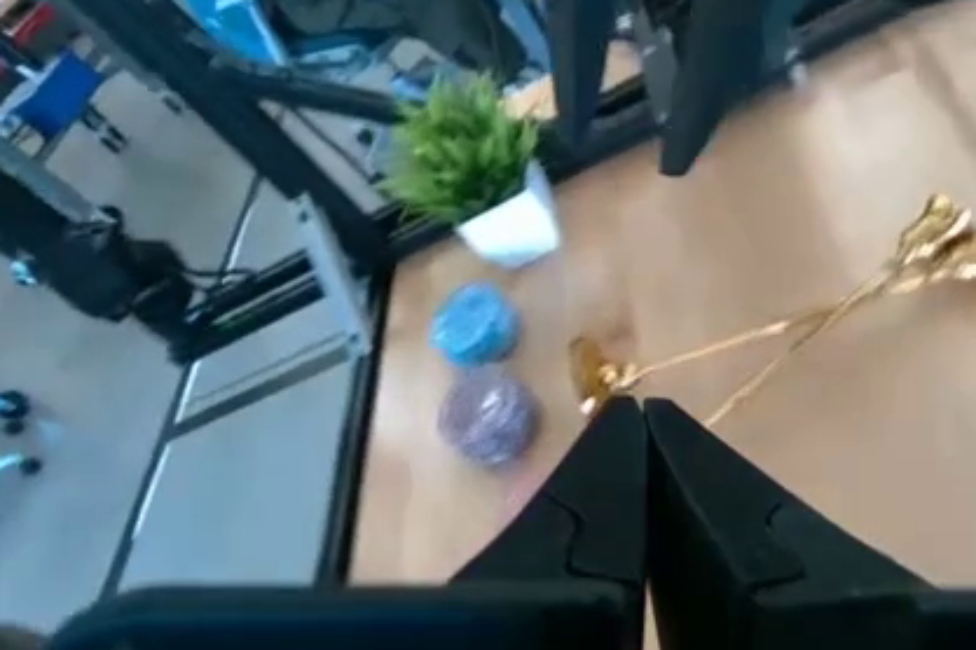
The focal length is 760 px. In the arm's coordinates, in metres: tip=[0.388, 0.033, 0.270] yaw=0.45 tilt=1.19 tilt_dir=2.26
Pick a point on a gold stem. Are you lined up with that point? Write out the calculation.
Gold stem: at (867, 293)
Going straight down, the gripper lands: below the picture
Offset right in the picture ≈ 0.024 m
Offset up in the picture ≈ 0.247 m
Picture right, in the arm's axes = (cos(yaw), sin(yaw)) = (cos(0.45), sin(0.45)) = (0.900, 0.435)
Picture up, in the arm's axes = (-sin(yaw), cos(yaw)) = (-0.435, 0.900)
Move = offset right × picture right + offset up × picture up = 0.024 × (0.900, 0.435) + 0.247 × (-0.435, 0.900) = (-0.086, 0.233) m
Goal = tip + move = (0.388, 0.033) + (-0.086, 0.233) = (0.302, 0.266) m
Length of the move = √((-0.086)² + 0.233²) = 0.248 m
Lined up (within 0.02 m)? 0.248 ≥ 0.02, so no
